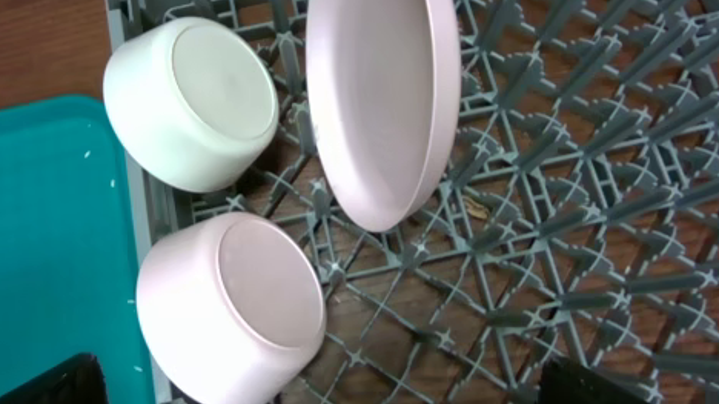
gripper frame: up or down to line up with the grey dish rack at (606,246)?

Down.

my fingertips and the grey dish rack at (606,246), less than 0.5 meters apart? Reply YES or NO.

YES.

